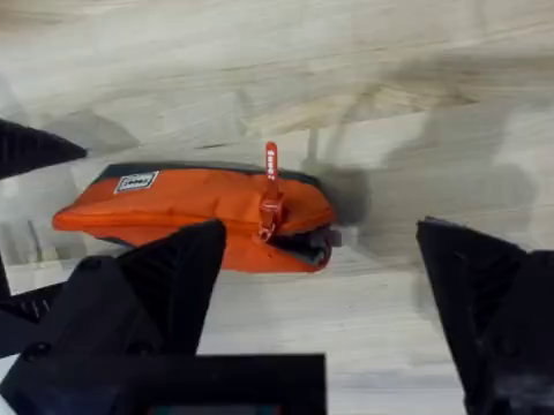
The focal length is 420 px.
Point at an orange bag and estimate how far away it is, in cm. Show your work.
Position in the image: (146, 197)
Edge pixels: (66, 207), (331, 207)
Apparent size = 331 - 66 = 265 px
True size ≈ 20.5 cm
Depth = focal length * true size / apparent size = 420 * 20.5 / 265 = 32.5 cm
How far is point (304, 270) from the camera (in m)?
0.33
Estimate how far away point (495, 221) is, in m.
0.36
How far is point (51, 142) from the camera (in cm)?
32.6
